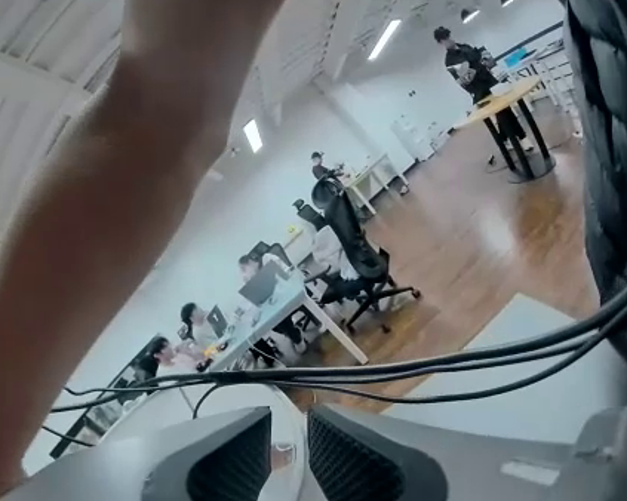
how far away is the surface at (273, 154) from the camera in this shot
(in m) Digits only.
4.68

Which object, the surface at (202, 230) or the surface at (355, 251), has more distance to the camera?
surface at (202, 230)

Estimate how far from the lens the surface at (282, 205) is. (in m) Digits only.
4.79

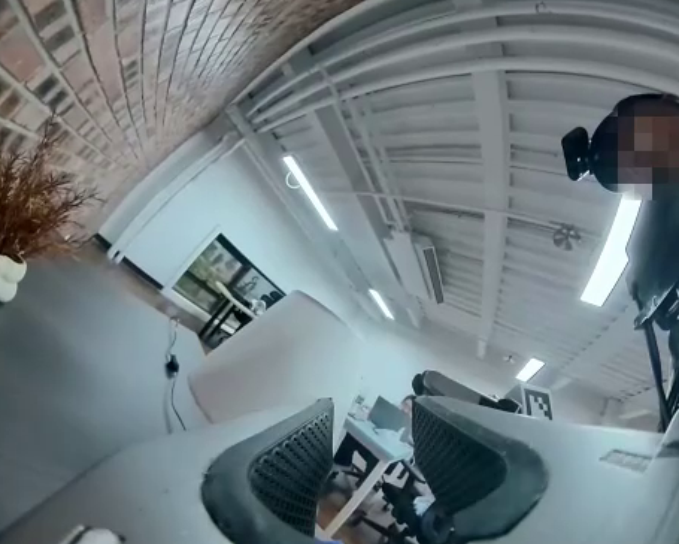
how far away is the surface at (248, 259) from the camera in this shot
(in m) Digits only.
4.12

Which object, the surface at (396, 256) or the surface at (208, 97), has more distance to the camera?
surface at (396, 256)

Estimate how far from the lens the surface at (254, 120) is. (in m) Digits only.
2.61

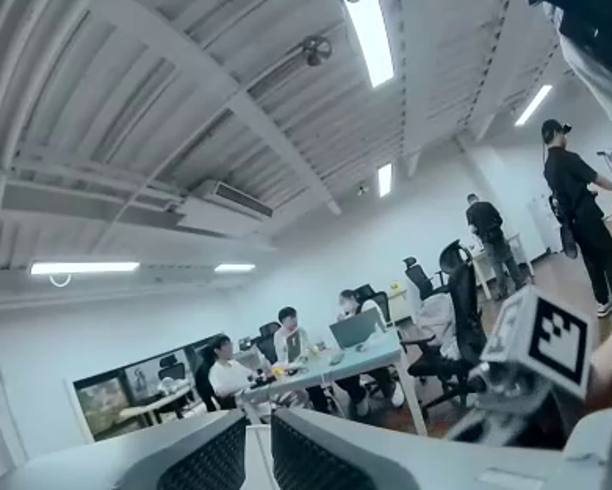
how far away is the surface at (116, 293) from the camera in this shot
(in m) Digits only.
2.65

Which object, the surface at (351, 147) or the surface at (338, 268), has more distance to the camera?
surface at (338, 268)

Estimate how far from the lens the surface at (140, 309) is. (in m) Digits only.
3.44

